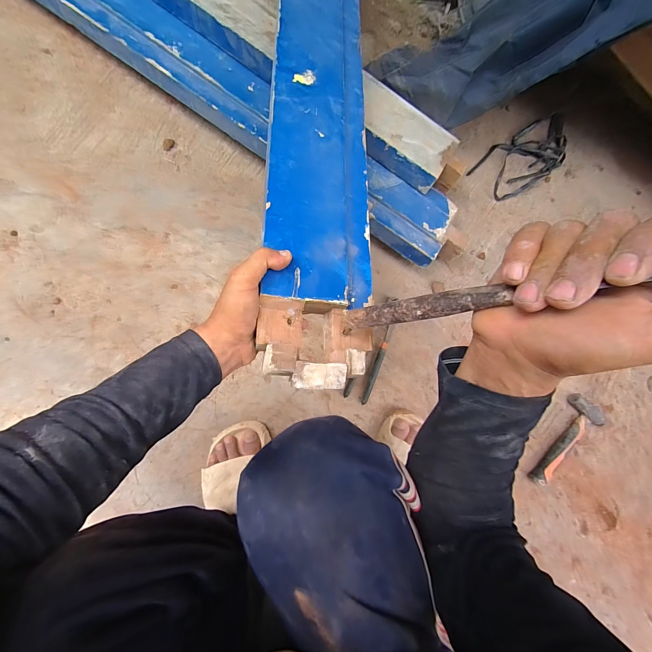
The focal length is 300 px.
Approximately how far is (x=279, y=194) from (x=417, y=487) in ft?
1.151

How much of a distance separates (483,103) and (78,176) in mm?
778

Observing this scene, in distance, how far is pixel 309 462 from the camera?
0.791 ft

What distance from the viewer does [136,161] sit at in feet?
1.992

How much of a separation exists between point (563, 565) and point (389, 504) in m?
0.727

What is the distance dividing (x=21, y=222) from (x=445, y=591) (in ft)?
2.837

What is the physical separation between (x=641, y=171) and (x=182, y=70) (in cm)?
99.5

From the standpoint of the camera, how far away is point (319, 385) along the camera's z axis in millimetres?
316

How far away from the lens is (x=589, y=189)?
0.693 meters

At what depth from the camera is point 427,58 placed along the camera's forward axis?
1.874 feet

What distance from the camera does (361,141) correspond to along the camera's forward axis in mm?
439

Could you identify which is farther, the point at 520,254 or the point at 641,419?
the point at 641,419

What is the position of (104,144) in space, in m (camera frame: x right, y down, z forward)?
(-0.436, -0.358, 0.600)

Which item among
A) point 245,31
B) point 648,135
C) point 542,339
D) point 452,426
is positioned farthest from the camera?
point 648,135

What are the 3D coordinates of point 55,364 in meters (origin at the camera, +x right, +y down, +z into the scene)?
(-0.507, 0.072, 0.570)

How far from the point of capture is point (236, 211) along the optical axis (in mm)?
623

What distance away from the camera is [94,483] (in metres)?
0.233

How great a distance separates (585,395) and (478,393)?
63.1cm

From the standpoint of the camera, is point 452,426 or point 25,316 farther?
point 25,316

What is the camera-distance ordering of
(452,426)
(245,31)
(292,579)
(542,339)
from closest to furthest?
1. (542,339)
2. (292,579)
3. (452,426)
4. (245,31)

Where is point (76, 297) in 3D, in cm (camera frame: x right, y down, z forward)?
(-47.2, -5.4, 57.7)

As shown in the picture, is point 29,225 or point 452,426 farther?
point 29,225

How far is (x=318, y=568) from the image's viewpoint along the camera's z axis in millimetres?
216
